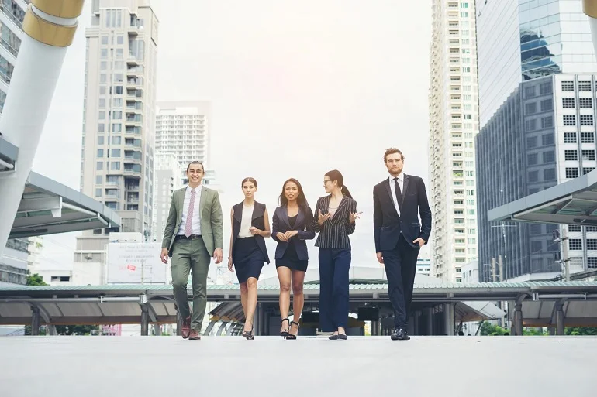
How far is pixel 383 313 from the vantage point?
37.8 metres

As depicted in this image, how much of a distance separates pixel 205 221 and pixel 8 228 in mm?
2188

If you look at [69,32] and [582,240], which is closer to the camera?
[69,32]

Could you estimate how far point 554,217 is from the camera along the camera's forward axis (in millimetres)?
21469

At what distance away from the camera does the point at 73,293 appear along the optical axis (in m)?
30.0

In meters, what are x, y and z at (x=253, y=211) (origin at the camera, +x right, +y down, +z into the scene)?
(-0.55, 0.16, 9.09)

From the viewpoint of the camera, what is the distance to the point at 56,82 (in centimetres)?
593

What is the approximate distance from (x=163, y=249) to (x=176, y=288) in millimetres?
458

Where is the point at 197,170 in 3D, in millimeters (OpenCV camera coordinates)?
(-1164, -321, 8594)

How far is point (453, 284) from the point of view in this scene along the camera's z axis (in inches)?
1072

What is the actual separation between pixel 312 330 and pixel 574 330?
3533cm

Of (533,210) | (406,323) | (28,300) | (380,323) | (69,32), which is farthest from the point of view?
(380,323)

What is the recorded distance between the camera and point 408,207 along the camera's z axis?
8.15 metres

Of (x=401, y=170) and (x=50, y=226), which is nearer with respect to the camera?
(x=401, y=170)

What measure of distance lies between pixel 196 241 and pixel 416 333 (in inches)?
1300

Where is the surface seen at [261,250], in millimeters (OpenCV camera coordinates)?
(-447, 631, 9070)

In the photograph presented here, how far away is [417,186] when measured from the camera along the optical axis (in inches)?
326

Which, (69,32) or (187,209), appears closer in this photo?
(69,32)

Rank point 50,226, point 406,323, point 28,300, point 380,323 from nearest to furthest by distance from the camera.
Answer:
point 406,323
point 50,226
point 28,300
point 380,323

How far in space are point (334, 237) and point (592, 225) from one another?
52.5ft

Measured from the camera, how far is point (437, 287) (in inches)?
1061

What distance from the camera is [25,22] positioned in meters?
5.53

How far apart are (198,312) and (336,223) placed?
1.87 metres
